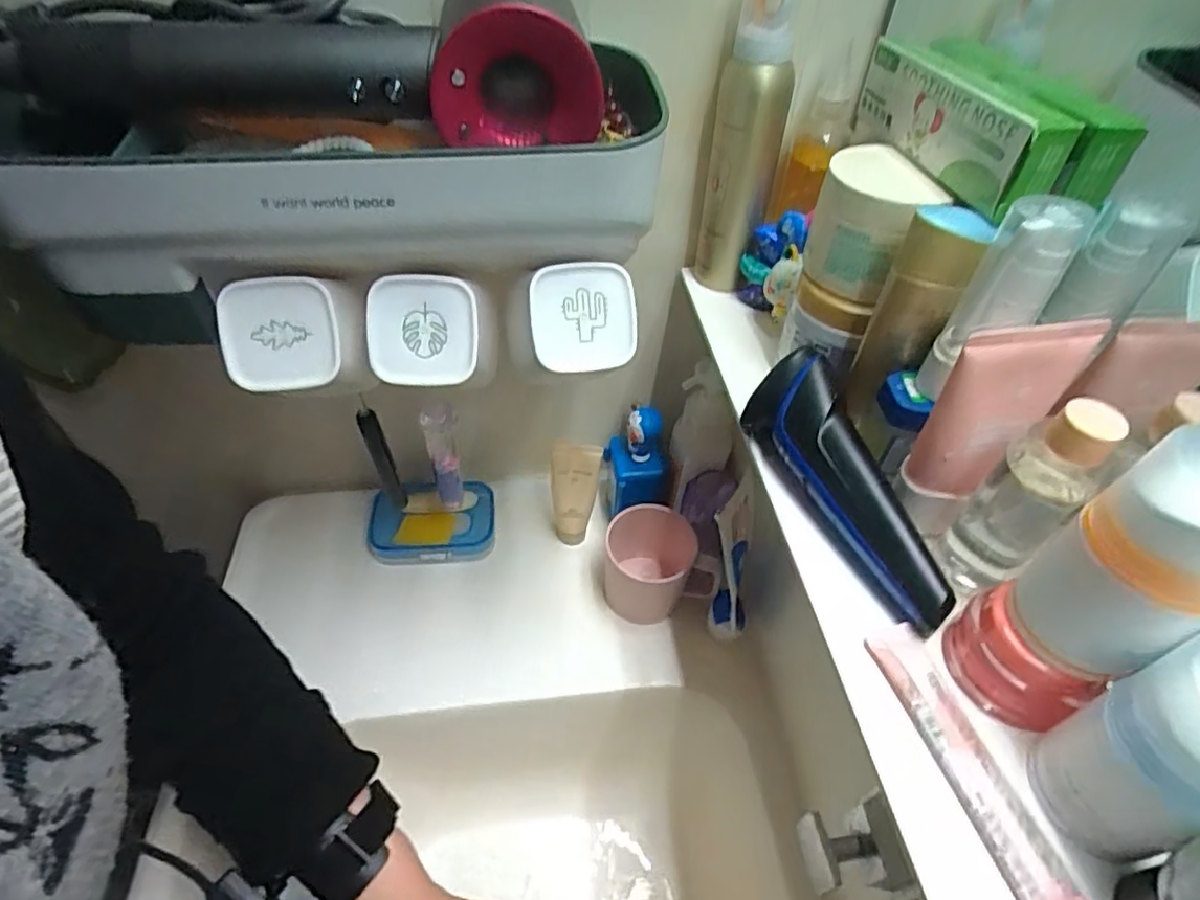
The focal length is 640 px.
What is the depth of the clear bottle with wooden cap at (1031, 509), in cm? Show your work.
Edges: (948, 579), (1118, 410)
Real size: about 10.6 cm
Apparent size = sqrt((1118 - 948)^2 + (579 - 410)^2) = 240 px
Depth = focal length * real size / apparent size = 640 * 10.6 / 240 = 28.3 cm
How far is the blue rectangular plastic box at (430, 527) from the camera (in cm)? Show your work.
Edges: (367, 527), (495, 519)
Real size: about 12.1 cm
Apparent size = sqrt((495 - 367)^2 + (527 - 519)^2) = 128 px
Depth = focal length * real size / apparent size = 640 * 12.1 / 128 = 60.5 cm
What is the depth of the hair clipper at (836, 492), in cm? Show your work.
Edges: (768, 375), (955, 606)
Real size: about 14.8 cm
Apparent size = sqrt((955 - 768)^2 + (606 - 375)^2) = 297 px
Depth = focal length * real size / apparent size = 640 * 14.8 / 297 = 31.9 cm
